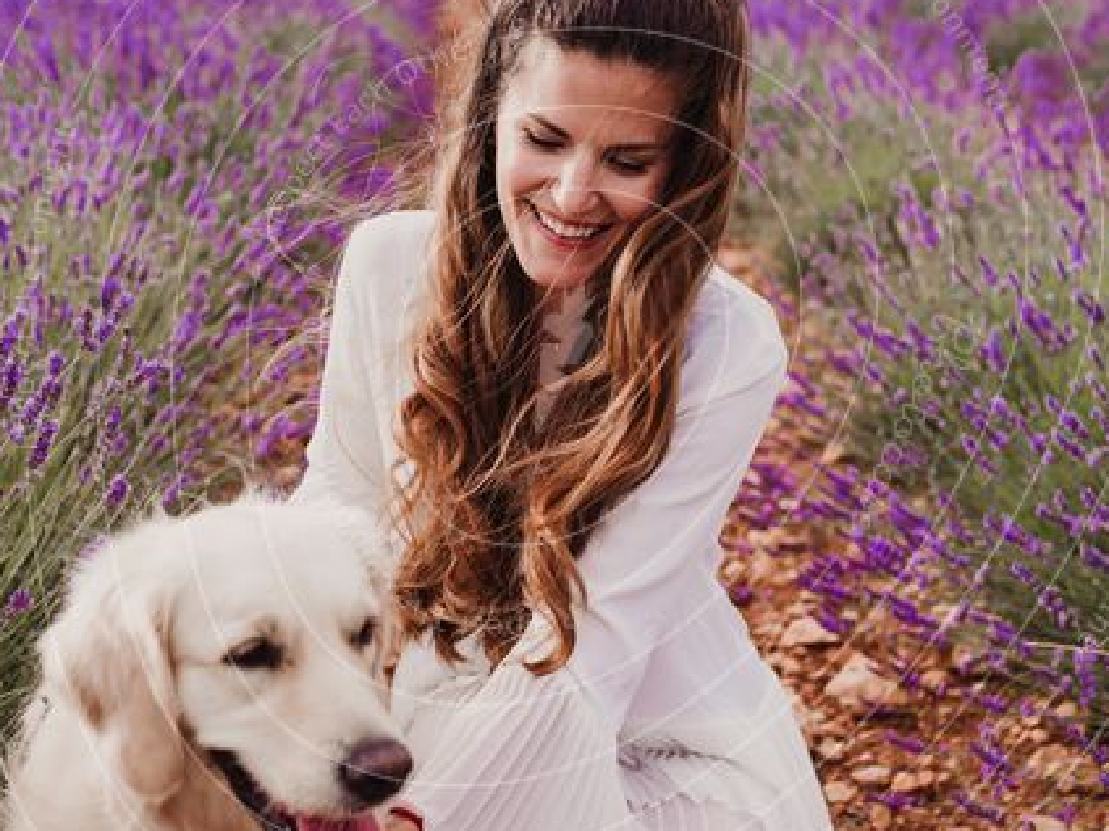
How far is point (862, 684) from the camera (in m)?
3.076
